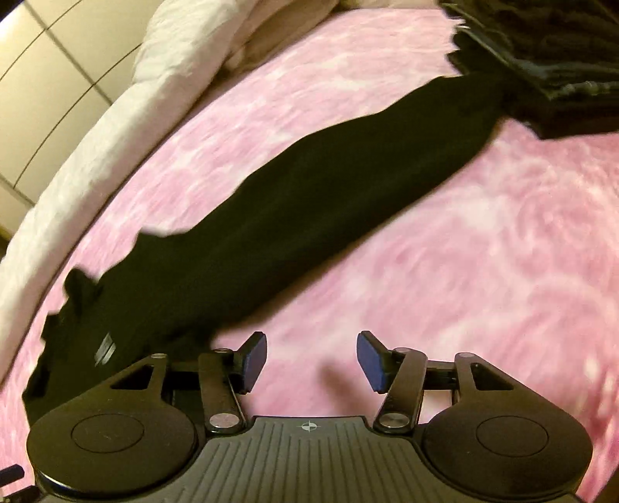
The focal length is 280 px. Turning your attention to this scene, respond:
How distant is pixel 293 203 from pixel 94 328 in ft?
1.090

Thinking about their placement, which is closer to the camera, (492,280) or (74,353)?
(492,280)

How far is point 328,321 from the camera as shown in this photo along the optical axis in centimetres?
21.1

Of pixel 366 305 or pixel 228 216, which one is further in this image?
pixel 228 216

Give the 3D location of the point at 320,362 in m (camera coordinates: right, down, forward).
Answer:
(0.012, 0.067, 0.198)

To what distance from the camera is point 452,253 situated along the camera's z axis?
19.2 cm

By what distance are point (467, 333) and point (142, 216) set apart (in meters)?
0.472

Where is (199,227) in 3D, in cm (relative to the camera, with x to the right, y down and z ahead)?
(-12.3, -5.0, 31.6)

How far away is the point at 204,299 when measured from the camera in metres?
0.254

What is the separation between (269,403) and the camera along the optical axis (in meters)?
0.197

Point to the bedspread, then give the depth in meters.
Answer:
(483, 252), 0.179 meters

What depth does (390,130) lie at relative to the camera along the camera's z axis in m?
0.265

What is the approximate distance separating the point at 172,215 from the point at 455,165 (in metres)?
0.365

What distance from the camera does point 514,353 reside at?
0.138 meters

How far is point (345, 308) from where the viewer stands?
0.211m

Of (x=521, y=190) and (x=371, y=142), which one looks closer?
(x=521, y=190)

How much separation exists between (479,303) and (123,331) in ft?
1.204

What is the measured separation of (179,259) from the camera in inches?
11.97
